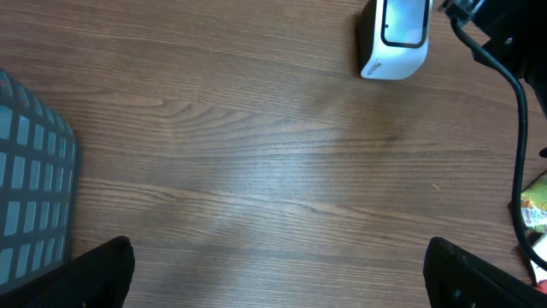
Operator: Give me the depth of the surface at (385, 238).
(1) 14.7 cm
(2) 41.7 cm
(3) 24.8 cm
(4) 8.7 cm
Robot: 2
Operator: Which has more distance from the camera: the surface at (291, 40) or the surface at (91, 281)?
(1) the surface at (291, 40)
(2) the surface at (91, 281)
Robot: 1
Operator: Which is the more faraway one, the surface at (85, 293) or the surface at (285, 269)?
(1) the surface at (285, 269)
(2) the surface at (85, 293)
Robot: 1
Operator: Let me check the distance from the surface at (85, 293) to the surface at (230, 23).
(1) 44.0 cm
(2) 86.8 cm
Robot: 1
